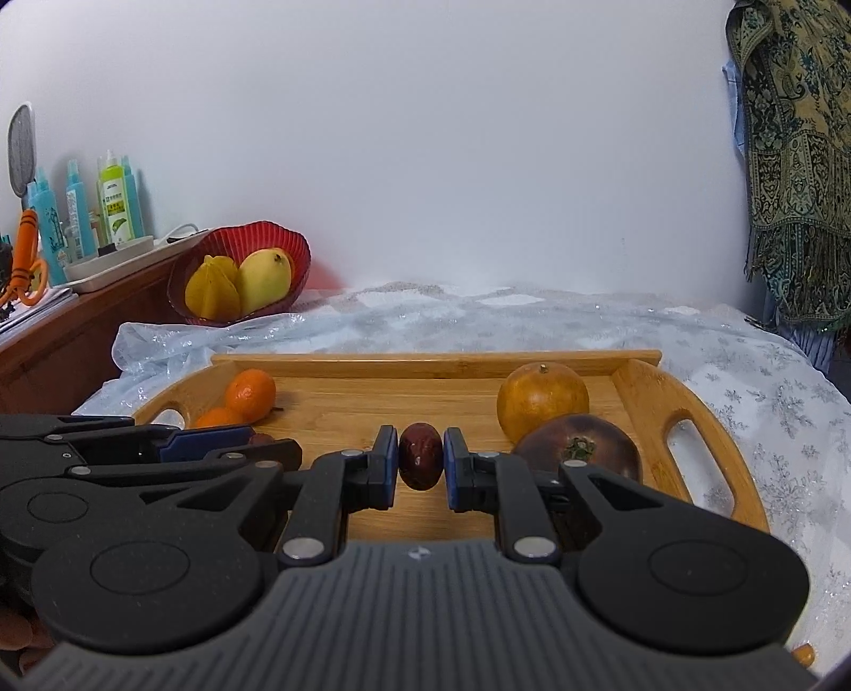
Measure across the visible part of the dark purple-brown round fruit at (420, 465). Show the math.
Physical size: about 2.4 cm
Edge pixels: (420, 422), (420, 490)
Apparent size = 490 - 422 = 68 px
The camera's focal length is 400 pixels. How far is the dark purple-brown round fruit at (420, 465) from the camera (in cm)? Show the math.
Distance from the camera = focal length * physical size / apparent size = 400 * 2.4 / 68 = 14.1 cm
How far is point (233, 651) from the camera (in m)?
0.032
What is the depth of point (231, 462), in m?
0.132
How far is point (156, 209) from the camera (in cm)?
66.5
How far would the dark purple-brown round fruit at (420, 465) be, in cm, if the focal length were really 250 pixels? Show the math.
Distance from the camera = focal length * physical size / apparent size = 250 * 2.4 / 68 = 8.8 cm
